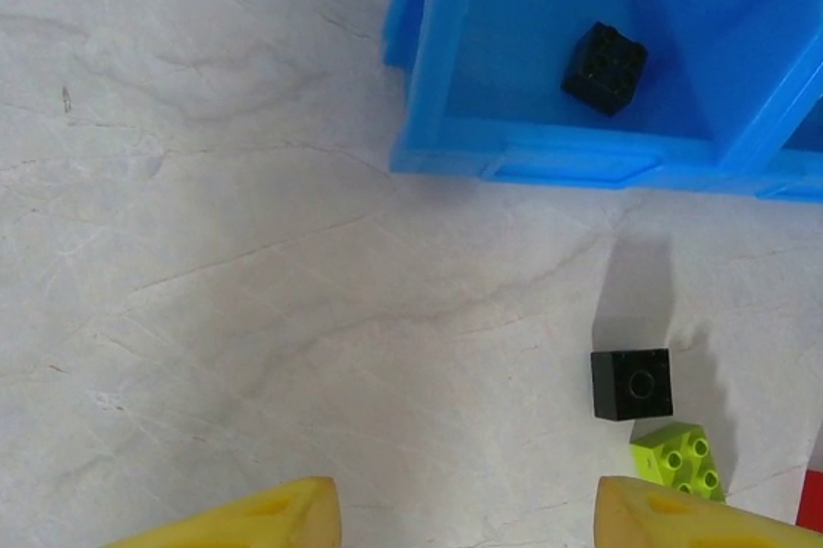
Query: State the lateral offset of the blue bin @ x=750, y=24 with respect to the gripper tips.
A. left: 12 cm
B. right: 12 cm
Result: B
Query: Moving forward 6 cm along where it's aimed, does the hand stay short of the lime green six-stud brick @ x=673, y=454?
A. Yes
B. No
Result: A
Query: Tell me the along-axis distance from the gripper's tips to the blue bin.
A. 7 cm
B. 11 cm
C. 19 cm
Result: C
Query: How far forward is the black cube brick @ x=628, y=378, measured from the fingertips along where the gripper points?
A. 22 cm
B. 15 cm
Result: B
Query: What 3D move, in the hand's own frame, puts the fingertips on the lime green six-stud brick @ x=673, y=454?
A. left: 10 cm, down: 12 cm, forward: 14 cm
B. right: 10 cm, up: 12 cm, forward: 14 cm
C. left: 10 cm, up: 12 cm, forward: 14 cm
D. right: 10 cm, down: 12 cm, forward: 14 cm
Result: D
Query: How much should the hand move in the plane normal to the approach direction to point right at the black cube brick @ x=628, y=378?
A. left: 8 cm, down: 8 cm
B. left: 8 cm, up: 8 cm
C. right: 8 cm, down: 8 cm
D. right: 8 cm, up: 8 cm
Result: C
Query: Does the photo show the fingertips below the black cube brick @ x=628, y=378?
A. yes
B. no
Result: A
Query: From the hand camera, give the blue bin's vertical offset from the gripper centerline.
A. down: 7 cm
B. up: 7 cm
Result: B
